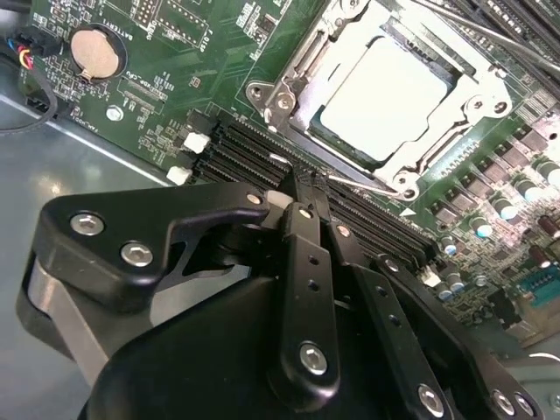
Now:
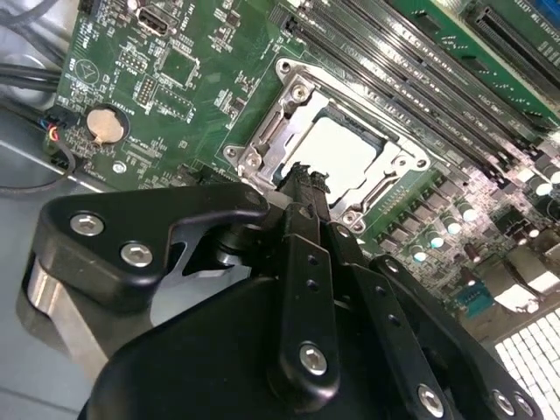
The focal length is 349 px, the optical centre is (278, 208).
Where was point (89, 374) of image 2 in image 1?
on the gripper
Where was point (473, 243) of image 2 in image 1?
[551, 215]
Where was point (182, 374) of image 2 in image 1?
on the gripper
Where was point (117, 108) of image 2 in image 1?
[110, 31]
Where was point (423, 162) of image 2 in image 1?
[504, 105]
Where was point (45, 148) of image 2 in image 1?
[20, 87]
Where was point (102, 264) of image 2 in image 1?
on the gripper
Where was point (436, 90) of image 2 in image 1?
[535, 1]
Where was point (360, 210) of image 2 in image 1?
[416, 170]
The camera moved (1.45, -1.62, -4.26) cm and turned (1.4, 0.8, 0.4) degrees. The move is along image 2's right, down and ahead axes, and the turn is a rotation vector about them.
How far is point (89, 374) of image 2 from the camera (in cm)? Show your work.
Match in image 1: it moves with the camera, so can't triangulate
Estimated depth ~ 6.4 cm
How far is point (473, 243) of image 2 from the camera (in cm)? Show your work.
Match in image 1: (551, 215)
Lens distortion: small
With the camera's turn undone = (551, 215) rotated by (-1.4, -0.8, -0.4) degrees = (543, 222)
Shift in x = 543 - 473 = 70 px
Pixels from centre = 543 - 278 = 265 px
Depth = (focal length * move right - pixels from centre * move ahead) / shift = (349 * 1.45 - 265 * (-4.26)) / 70 = (506.05 - (-1128.9)) / 70 = 1634.95 / 70 = 23.4 cm
